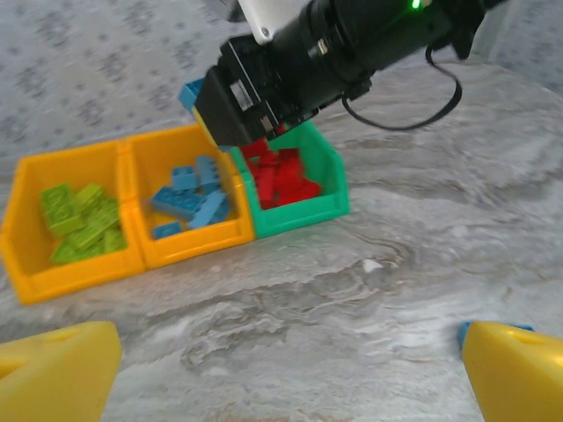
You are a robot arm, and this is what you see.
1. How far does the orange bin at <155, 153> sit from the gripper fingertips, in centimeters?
My estimate: 42.5 cm.
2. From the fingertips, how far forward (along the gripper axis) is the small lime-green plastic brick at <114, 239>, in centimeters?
About 27.3 cm along the axis.
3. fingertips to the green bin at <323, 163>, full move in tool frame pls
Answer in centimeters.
In the gripper frame, the offset from the fingertips to the green bin at <323, 163> is 4.2 cm right, 6.3 cm down and 35.6 cm forward.
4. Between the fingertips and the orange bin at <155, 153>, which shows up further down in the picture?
The fingertips are further down in the picture.
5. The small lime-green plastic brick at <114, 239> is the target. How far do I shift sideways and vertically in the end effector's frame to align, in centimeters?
Move 20.2 cm left and 12.8 cm down.
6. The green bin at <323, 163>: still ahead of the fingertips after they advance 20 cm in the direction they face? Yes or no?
Yes.
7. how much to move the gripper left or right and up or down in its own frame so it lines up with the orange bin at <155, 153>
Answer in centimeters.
The sideways and vertical offset from the gripper's axis to the orange bin at <155, 153> is 18.1 cm left and 5.7 cm down.
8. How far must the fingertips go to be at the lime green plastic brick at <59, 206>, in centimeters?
39.9 cm in a straight line.
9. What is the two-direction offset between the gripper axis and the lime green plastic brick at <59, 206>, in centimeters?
It's 26.5 cm left and 9.2 cm down in the gripper's frame.
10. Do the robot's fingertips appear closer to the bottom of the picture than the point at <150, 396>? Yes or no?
No.
